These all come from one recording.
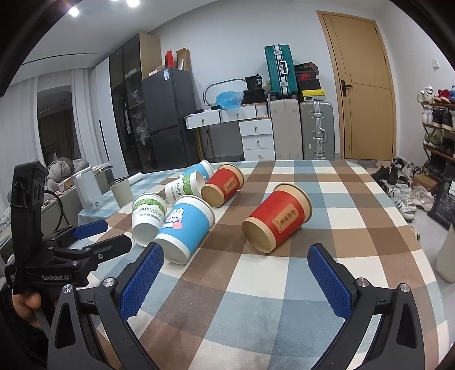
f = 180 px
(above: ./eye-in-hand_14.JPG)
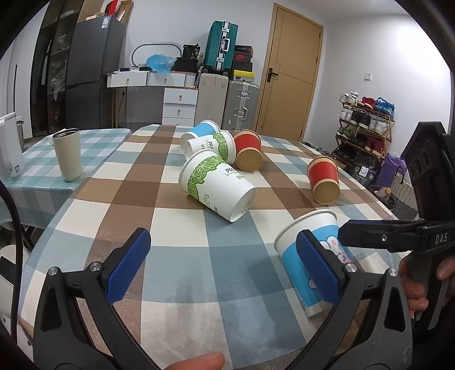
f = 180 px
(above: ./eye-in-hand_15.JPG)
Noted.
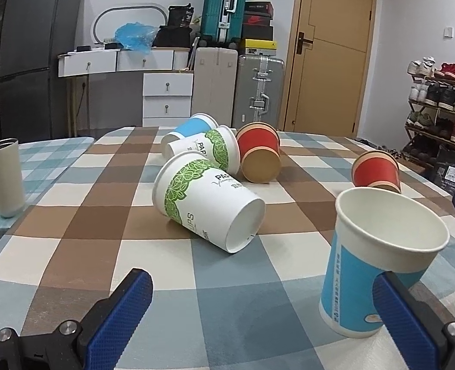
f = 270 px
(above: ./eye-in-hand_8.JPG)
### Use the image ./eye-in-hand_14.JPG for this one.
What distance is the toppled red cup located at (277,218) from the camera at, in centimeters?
About 20.9 cm.

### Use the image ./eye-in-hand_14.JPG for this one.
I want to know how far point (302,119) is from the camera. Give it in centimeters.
About 155.0 cm.

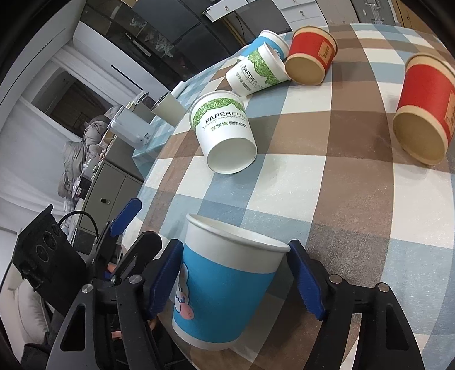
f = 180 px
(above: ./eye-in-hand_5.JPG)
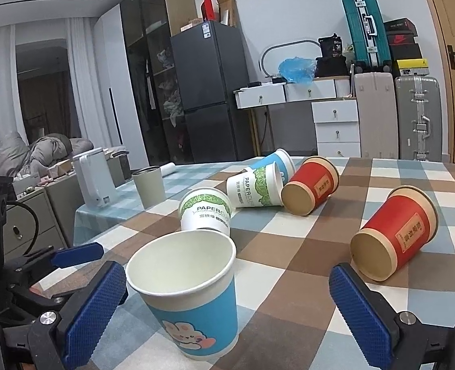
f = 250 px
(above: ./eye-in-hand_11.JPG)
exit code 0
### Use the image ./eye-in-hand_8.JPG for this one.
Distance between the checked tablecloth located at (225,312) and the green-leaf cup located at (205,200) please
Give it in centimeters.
About 8.8 cm.

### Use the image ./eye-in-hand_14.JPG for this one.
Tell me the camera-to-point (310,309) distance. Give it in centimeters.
About 13.8 cm.

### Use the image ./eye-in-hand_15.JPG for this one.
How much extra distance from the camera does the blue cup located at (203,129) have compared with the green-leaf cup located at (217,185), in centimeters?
About 18.6 cm.

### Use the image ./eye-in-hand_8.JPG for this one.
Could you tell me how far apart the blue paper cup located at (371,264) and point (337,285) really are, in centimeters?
About 3.0 cm.

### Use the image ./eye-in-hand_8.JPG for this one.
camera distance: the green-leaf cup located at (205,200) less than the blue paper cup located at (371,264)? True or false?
False.

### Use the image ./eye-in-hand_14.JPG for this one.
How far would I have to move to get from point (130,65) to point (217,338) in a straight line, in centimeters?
About 308.1 cm.

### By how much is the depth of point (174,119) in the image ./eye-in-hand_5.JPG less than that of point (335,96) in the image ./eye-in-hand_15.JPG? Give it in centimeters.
139.1 cm.

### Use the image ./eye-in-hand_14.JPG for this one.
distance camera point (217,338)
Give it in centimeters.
About 12.6 cm.

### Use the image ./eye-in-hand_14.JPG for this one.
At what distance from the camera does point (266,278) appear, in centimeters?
About 18.8 cm.

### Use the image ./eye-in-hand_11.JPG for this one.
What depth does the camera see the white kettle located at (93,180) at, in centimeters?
About 83.5 cm.

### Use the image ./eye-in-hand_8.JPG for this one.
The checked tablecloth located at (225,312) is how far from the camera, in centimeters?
About 16.5 cm.

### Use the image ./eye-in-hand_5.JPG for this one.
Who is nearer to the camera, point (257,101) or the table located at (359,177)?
The table located at (359,177).

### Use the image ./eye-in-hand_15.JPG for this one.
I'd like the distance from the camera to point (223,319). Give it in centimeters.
About 10.9 cm.

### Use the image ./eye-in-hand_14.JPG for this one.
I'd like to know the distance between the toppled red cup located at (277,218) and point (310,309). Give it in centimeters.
About 11.5 cm.

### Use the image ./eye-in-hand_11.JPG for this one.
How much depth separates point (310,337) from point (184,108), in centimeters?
About 215.0 cm.

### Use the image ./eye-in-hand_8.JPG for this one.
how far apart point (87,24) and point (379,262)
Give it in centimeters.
About 251.9 cm.

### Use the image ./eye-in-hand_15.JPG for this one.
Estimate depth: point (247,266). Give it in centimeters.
About 16.2 cm.

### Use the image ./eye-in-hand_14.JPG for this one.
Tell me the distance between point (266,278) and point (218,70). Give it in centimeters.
About 249.4 cm.

